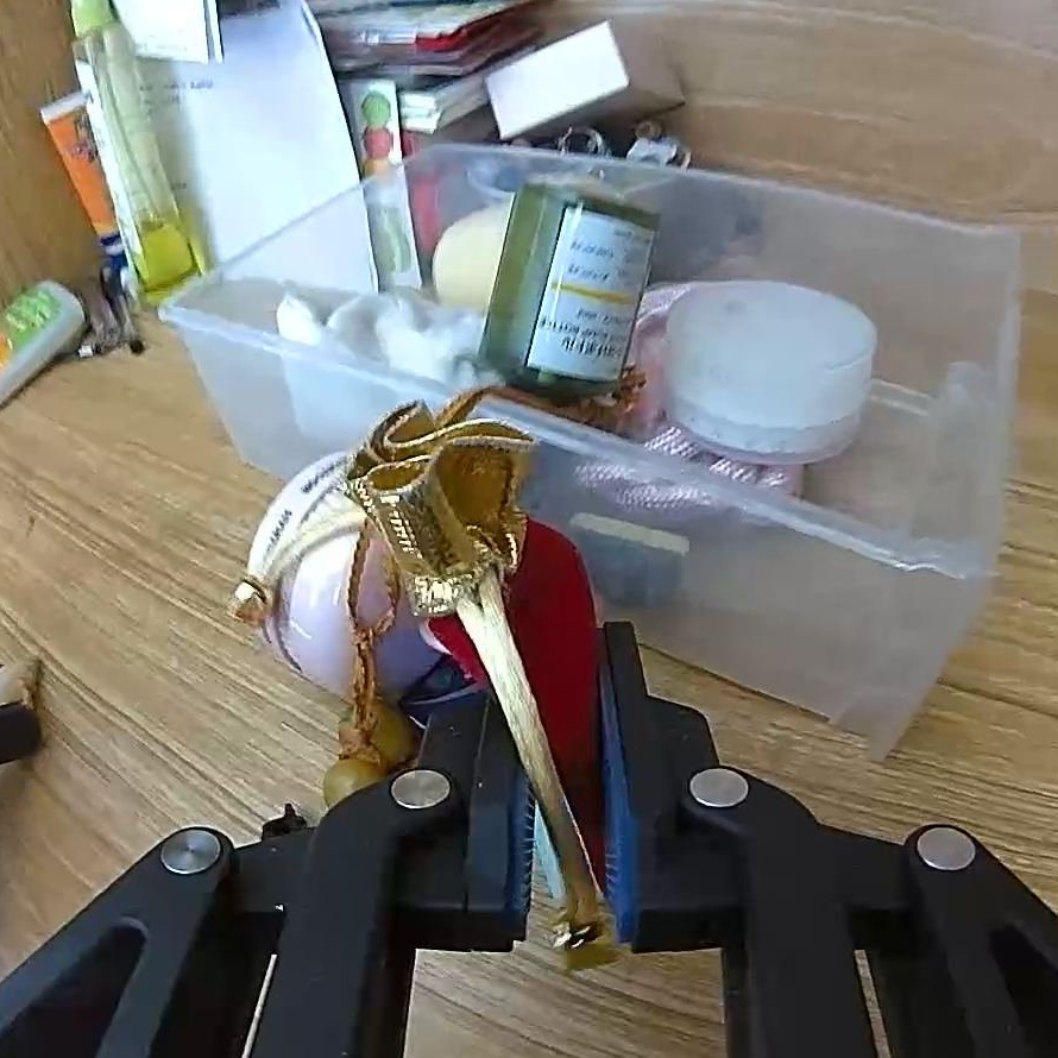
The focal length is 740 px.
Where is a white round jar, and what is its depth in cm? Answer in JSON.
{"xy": [768, 366], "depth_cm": 20.1}
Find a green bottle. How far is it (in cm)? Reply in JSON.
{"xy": [573, 288], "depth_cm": 18.7}
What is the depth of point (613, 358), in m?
0.200
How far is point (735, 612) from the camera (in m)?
0.165
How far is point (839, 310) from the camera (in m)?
0.215
